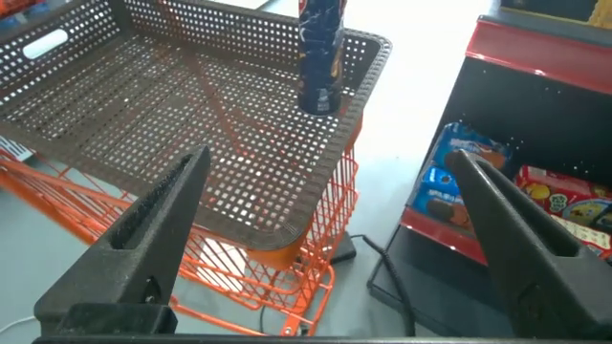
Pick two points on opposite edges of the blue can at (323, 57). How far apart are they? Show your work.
Real size: about 5.1 cm
Edges: (299, 57), (341, 58)
Apparent size = sqrt((341 - 299)^2 + (58 - 57)^2) = 42 px
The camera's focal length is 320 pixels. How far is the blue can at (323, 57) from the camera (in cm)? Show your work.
Distance = focal length * real size / apparent size = 320 * 5.1 / 42 = 38.9 cm
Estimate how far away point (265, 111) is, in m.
0.473
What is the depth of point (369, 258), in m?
1.097
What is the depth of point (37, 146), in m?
0.346
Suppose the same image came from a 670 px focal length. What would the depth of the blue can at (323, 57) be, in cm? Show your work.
Distance = focal length * real size / apparent size = 670 * 5.1 / 42 = 81.4 cm
